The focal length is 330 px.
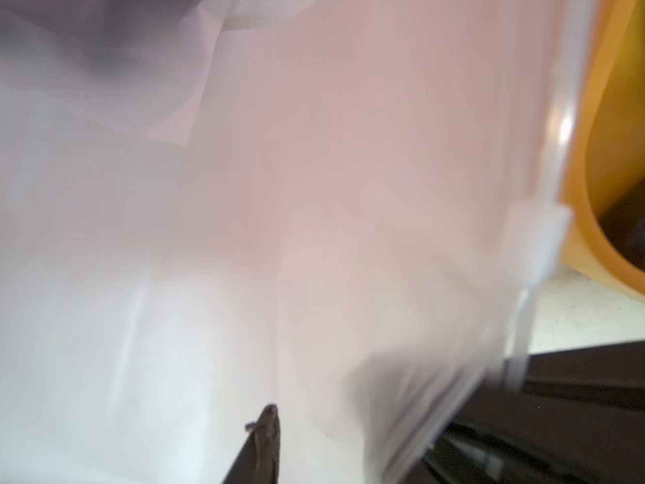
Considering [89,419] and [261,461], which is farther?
[89,419]

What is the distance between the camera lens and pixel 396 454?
0.075 m

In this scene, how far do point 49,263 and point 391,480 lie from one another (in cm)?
20.8

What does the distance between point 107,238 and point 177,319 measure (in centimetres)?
5.9

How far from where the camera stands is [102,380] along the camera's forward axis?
0.188m

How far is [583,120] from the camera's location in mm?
144

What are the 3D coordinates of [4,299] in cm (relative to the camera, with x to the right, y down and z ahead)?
(-17.8, 3.0, 18.4)

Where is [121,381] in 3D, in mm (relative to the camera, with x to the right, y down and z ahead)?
(-115, 75, 188)

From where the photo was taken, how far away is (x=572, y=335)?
0.206m

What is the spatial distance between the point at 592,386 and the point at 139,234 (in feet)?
0.673

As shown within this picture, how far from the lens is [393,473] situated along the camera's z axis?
0.232ft

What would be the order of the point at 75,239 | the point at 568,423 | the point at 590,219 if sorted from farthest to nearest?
the point at 75,239
the point at 590,219
the point at 568,423

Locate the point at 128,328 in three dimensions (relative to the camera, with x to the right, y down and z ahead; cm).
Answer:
(-11.1, 4.7, 18.9)

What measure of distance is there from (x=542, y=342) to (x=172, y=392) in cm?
22.7

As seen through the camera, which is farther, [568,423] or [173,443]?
[173,443]

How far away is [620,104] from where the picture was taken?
204 millimetres

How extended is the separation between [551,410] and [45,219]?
241 millimetres

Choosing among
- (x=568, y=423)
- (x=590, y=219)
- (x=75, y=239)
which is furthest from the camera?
(x=75, y=239)

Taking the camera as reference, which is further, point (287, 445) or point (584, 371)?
point (287, 445)

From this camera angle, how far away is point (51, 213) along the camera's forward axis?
0.610ft

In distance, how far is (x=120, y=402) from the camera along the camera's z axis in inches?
7.42

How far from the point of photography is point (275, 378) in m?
0.195

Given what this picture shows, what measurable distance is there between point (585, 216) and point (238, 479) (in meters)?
0.166
